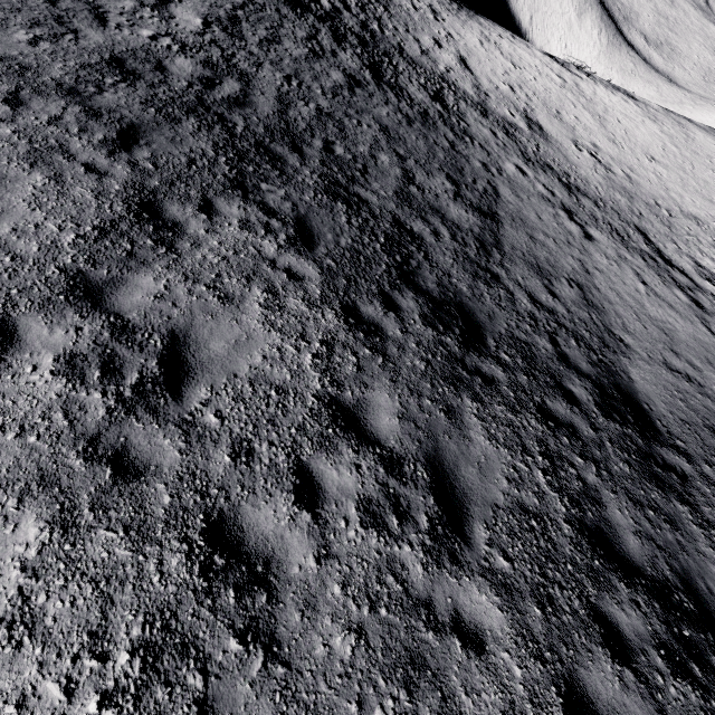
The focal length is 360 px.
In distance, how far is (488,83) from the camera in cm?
2178

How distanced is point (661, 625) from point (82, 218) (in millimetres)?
10301

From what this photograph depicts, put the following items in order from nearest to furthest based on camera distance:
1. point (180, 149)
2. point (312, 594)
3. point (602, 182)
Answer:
point (312, 594) < point (180, 149) < point (602, 182)

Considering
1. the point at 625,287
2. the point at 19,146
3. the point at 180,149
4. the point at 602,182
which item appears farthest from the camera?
the point at 602,182

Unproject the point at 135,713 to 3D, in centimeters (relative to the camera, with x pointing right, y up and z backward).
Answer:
(-173, -278, -279)

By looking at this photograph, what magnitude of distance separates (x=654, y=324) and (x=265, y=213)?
39.7 feet

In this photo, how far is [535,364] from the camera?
768 centimetres

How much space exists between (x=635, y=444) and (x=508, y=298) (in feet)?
13.8

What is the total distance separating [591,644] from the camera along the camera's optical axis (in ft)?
13.8

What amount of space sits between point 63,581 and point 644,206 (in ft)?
84.8

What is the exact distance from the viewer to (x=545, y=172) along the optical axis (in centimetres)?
1758

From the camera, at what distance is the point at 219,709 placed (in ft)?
9.65

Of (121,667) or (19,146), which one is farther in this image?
(19,146)

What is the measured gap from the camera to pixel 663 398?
8.57 m

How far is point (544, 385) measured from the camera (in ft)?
23.9

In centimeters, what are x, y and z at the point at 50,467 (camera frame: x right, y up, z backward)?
(-314, -113, -366)

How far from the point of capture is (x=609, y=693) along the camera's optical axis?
3.91 metres

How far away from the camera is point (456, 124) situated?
1677cm

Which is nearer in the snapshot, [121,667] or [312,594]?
[121,667]

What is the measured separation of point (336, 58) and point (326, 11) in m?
5.13

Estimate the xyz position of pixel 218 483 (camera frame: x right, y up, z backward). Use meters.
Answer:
(-1.59, -1.43, -4.07)

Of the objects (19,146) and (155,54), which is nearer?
(19,146)

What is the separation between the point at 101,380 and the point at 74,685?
9.67 feet
